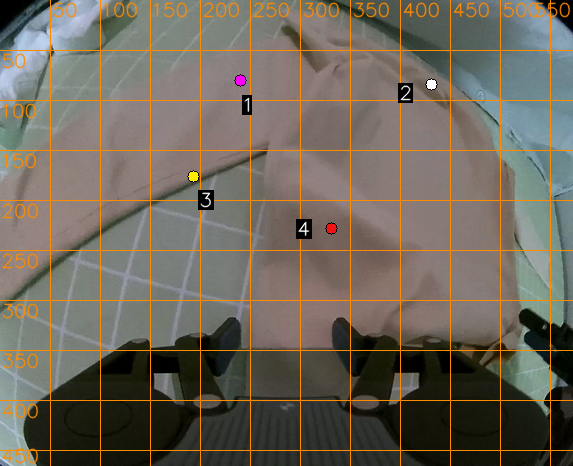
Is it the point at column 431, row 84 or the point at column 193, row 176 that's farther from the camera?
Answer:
The point at column 431, row 84 is further away.
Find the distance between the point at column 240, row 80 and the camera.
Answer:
About 0.197 metres.
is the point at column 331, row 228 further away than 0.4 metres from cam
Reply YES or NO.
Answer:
NO.
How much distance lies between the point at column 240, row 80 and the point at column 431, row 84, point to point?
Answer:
My estimate is 0.316 metres.
